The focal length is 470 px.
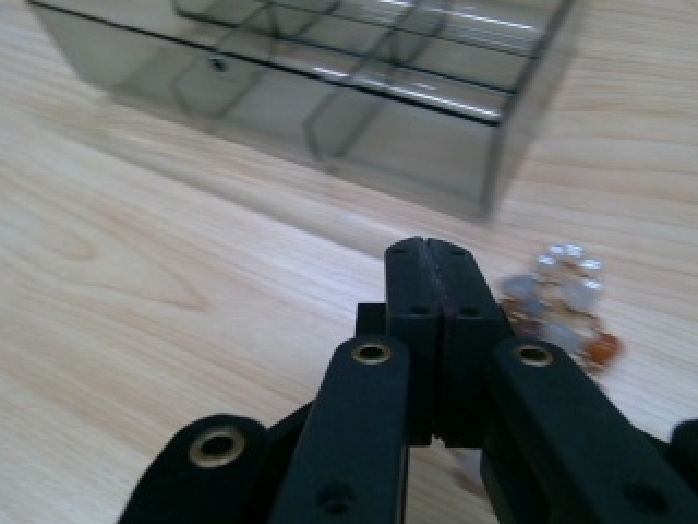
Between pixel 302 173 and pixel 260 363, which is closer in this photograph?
pixel 260 363

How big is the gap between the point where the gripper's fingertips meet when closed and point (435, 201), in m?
0.059

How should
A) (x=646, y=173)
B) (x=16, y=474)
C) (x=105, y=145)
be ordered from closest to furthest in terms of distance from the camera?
1. (x=16, y=474)
2. (x=646, y=173)
3. (x=105, y=145)

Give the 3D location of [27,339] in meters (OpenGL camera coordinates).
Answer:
(-0.097, -0.024, -0.150)

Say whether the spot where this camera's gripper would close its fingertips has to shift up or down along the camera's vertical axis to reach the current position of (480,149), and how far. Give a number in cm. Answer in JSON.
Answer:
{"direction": "up", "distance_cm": 3.8}

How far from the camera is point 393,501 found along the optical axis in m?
0.047

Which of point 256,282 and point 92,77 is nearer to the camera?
point 256,282

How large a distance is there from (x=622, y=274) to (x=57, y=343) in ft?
0.561

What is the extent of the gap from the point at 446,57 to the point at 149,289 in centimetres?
15.4

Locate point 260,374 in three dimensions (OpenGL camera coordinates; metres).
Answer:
(-0.024, -0.031, -0.134)

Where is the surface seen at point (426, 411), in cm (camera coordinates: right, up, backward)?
(1.3, -2.6, -8.0)

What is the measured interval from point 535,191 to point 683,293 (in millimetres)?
55

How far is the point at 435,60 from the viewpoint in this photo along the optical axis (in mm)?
207

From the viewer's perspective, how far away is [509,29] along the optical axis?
214 millimetres

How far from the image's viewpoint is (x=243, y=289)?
151mm

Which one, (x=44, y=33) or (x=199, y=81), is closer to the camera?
(x=199, y=81)

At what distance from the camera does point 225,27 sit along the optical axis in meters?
0.242

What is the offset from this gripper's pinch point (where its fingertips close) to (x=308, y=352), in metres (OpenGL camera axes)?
(-0.029, -0.017, -0.024)

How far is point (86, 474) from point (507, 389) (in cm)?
11.2

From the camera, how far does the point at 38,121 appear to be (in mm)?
216

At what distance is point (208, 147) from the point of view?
19.2cm

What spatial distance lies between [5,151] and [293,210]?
13.2 cm

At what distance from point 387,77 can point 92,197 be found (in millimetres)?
126

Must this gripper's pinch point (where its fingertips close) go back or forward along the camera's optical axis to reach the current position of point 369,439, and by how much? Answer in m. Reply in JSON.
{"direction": "back", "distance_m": 0.055}

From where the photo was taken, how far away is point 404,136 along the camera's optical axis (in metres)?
0.139

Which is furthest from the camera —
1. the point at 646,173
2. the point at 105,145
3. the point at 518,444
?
the point at 105,145

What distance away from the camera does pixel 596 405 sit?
0.059 meters
